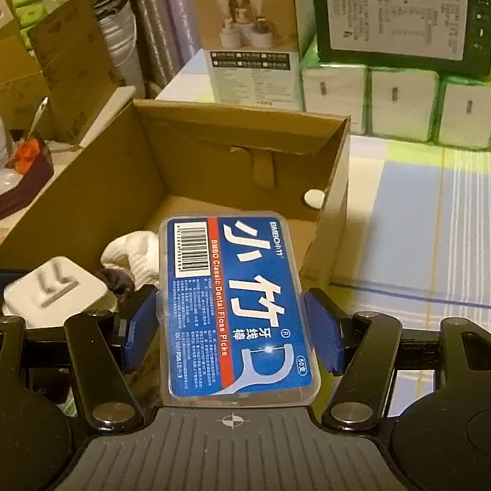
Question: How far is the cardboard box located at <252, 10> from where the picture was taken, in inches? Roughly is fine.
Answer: The cardboard box located at <252, 10> is at a depth of 18 inches.

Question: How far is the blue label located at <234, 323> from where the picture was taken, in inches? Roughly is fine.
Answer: The blue label located at <234, 323> is at a depth of 5 inches.

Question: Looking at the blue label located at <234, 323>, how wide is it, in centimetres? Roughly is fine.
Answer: To grasp the blue label located at <234, 323>, the gripper must open about 4 centimetres.

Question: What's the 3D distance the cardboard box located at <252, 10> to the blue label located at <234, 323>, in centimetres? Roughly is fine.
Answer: A straight line from the cardboard box located at <252, 10> to the blue label located at <234, 323> would be 43 centimetres long.

